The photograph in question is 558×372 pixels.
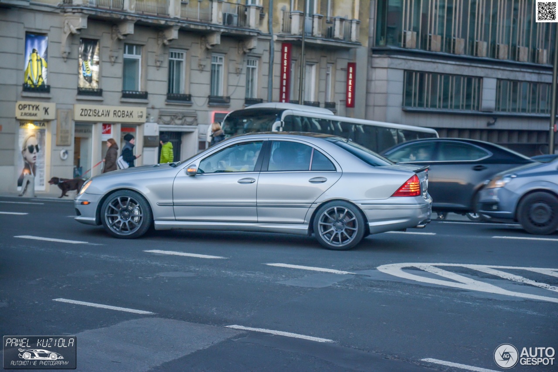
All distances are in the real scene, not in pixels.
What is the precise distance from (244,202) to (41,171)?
1906 centimetres

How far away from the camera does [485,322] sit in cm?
658

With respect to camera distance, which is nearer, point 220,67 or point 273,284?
point 273,284

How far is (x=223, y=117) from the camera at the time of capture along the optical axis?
3344 cm

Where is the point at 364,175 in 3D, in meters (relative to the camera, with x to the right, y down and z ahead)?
(1.13, -0.14, 10.33)

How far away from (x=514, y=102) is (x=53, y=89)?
30.7 metres

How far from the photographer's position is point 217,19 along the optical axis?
32.4 metres

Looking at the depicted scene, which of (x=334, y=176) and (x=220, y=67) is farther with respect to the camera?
(x=220, y=67)

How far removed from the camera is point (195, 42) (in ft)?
107

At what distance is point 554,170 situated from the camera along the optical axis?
1280cm

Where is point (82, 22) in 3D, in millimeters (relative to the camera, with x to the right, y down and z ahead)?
(-6929, -5783, 27703)

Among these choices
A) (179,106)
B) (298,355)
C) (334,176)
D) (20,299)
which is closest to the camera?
(298,355)

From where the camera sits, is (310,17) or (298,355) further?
(310,17)

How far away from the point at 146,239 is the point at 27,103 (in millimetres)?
17578

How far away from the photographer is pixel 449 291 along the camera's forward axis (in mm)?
7762

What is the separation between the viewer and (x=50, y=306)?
23.0 ft

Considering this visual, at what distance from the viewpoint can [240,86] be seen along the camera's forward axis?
113 ft

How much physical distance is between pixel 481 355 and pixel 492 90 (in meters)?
43.0

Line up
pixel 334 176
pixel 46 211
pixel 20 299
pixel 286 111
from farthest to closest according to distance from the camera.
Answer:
pixel 286 111, pixel 46 211, pixel 334 176, pixel 20 299

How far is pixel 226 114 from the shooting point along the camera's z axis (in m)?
33.9

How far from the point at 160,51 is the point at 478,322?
26.1 metres

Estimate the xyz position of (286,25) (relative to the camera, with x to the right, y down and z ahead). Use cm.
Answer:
(35, -733, 3600)

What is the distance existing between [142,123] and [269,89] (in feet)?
22.9
